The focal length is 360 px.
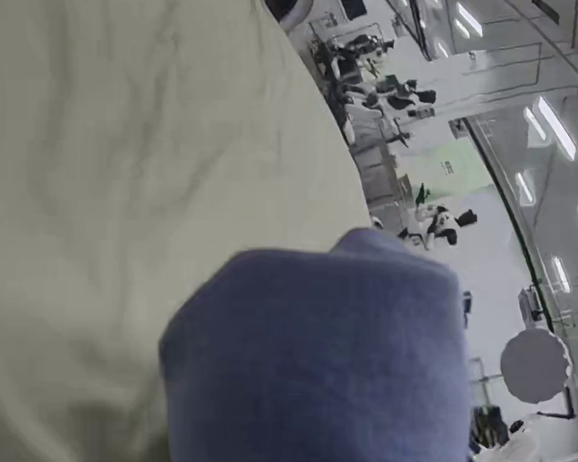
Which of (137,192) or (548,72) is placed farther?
(548,72)

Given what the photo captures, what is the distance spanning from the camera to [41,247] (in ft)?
0.452

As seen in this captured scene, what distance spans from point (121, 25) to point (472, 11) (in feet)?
29.693

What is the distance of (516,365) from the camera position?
9.921 feet

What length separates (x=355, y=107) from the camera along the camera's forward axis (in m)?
4.468

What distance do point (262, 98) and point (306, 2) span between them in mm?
1074

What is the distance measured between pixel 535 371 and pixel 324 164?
352.1cm

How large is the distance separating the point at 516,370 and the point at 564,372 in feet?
1.762

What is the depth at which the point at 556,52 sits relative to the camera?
4688mm

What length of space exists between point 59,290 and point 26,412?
0.185ft

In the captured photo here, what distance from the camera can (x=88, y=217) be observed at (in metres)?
0.169

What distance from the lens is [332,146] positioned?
913 mm

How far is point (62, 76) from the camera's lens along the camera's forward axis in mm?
169

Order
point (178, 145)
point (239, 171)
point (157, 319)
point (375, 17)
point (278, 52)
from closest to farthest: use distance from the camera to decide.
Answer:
1. point (157, 319)
2. point (178, 145)
3. point (239, 171)
4. point (278, 52)
5. point (375, 17)

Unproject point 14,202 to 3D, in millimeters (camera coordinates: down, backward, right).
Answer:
(-18, -129, -120)

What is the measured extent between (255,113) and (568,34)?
8.318 meters

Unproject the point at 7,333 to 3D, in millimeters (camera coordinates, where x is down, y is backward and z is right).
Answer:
(34, -109, -112)

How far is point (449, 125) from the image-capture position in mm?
6894

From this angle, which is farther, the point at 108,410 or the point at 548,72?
the point at 548,72

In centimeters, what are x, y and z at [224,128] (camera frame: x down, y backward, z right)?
(-10.5, -35.2, -6.5)

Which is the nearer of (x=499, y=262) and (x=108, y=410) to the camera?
(x=108, y=410)

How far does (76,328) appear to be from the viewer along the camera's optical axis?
143mm

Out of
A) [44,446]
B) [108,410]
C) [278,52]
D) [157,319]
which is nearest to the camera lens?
[44,446]
